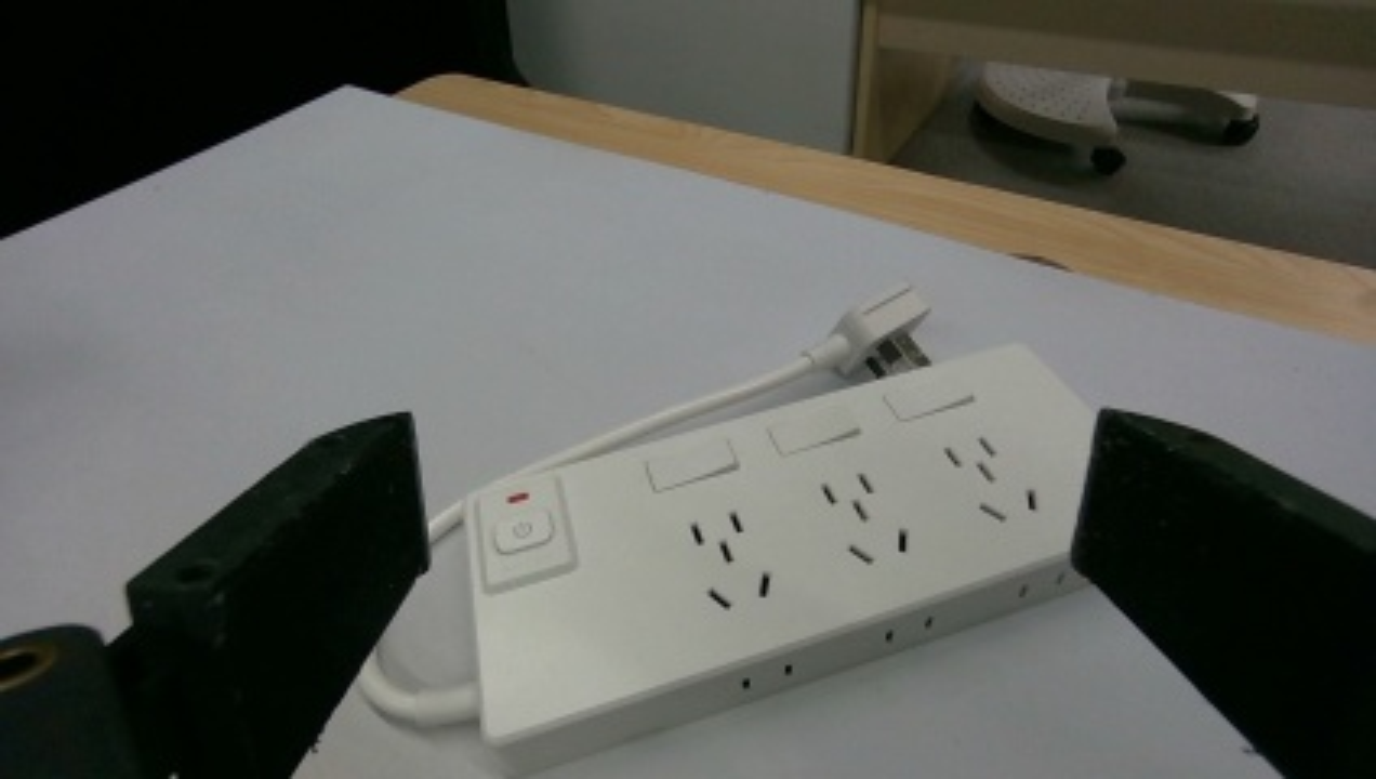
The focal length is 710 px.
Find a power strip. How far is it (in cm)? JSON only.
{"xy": [725, 559], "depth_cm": 21.0}
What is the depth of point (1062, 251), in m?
0.38
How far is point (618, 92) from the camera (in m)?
1.59
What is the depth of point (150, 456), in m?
0.29
